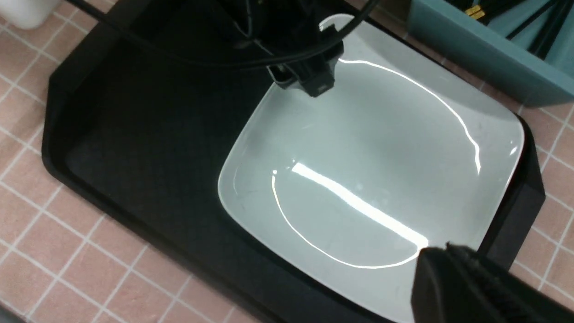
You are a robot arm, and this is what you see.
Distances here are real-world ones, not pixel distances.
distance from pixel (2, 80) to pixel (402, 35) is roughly 40 cm
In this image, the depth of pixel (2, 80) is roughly 39 cm.
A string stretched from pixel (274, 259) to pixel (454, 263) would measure 30 cm.
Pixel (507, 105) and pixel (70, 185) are 44 cm apart.
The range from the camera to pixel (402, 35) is 44 cm.
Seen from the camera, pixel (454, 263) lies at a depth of 10 cm.
